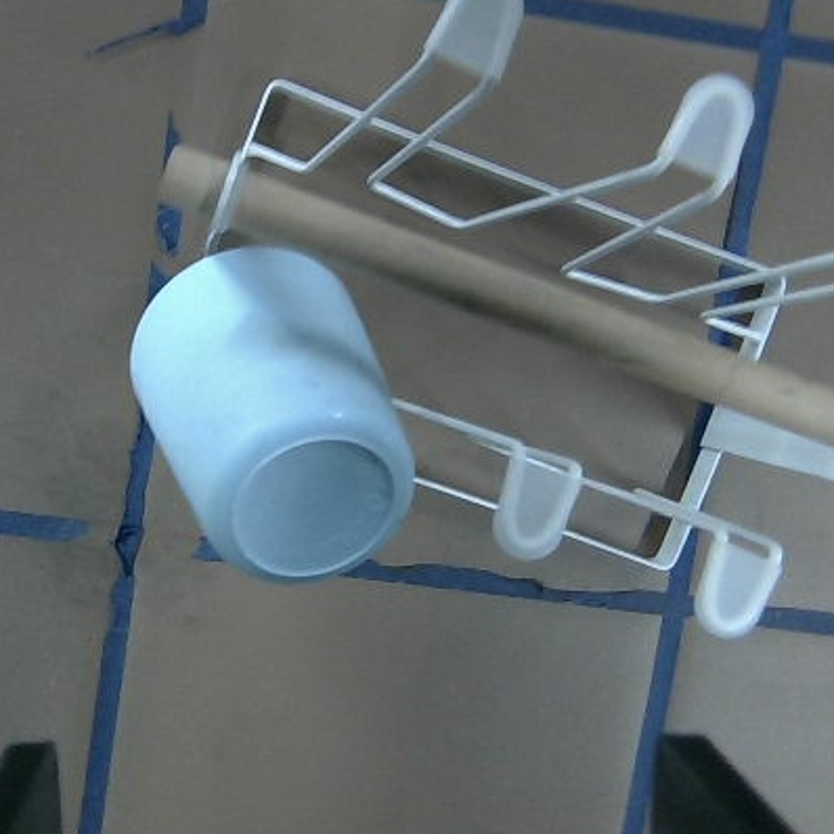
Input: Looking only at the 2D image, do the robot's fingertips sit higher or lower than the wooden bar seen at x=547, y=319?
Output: Lower.
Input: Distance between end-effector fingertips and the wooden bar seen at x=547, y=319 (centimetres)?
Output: Approximately 11.9 cm.
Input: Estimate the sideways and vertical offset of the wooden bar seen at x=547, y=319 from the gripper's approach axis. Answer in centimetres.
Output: 5.2 cm to the right / 7.4 cm up.
